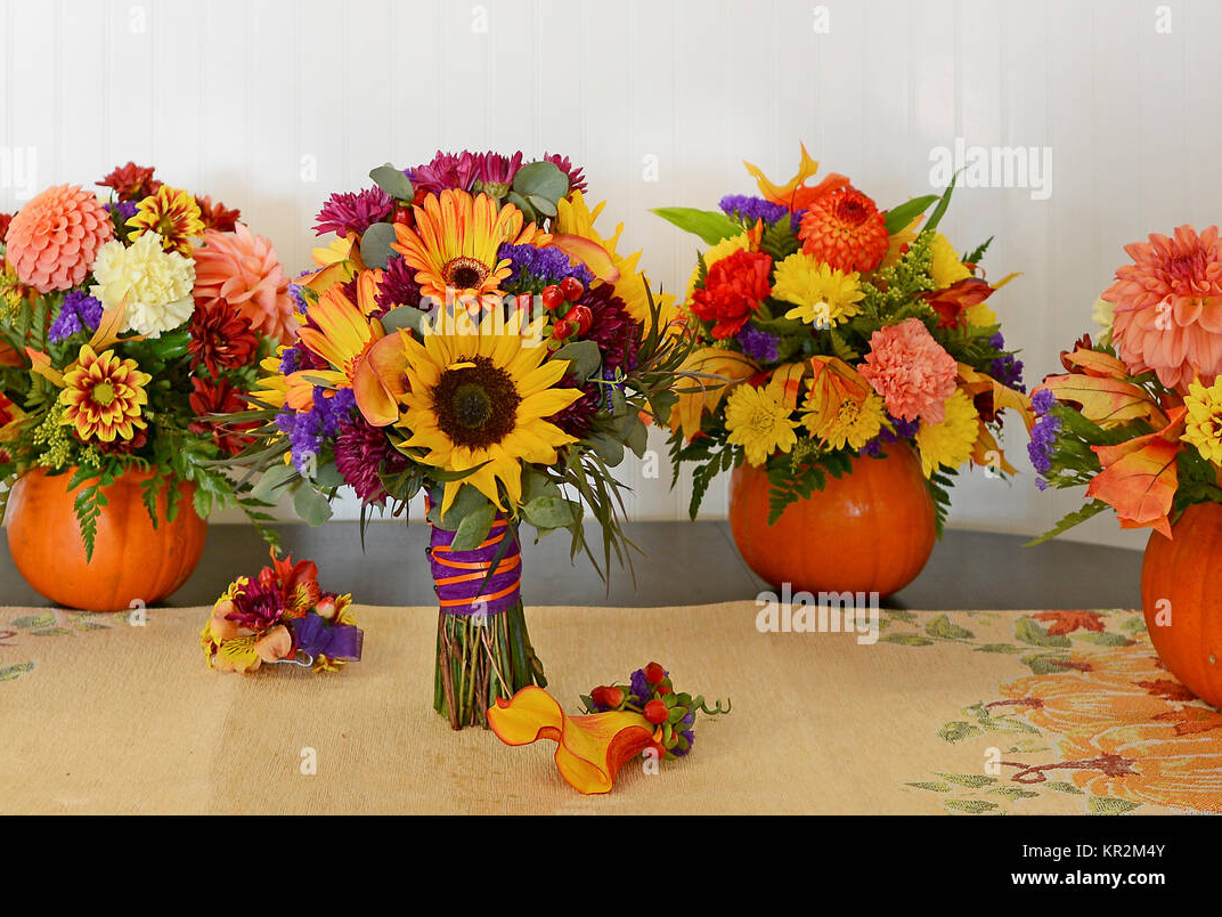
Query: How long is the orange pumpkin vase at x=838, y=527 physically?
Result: approx. 0.16 m
